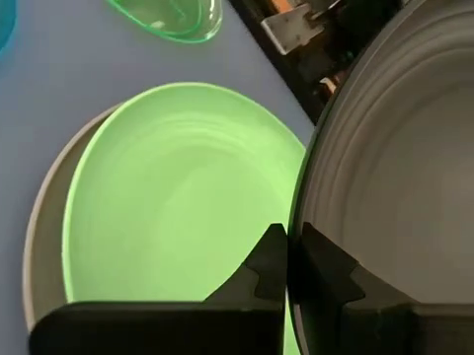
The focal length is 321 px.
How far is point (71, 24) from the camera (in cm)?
22.7
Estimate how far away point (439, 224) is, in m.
0.13
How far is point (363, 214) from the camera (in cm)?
12.1
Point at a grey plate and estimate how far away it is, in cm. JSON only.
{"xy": [38, 248], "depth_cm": 15.6}
